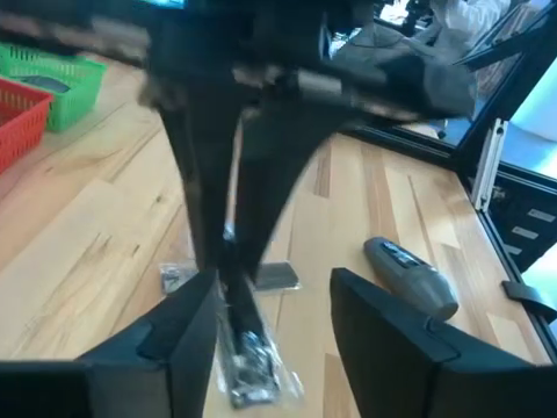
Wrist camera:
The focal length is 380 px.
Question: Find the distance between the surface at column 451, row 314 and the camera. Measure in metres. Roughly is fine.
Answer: Roughly 0.35 m.

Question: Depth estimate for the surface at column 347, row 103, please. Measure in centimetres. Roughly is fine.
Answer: Roughly 14 cm.

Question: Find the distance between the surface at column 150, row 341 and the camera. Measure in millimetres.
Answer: Roughly 60 mm.

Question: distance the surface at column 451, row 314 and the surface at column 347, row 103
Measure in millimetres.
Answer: Roughly 285 mm.

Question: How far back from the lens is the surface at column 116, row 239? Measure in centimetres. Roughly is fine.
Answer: Roughly 33 cm.

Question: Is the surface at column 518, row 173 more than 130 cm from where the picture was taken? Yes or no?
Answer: No.

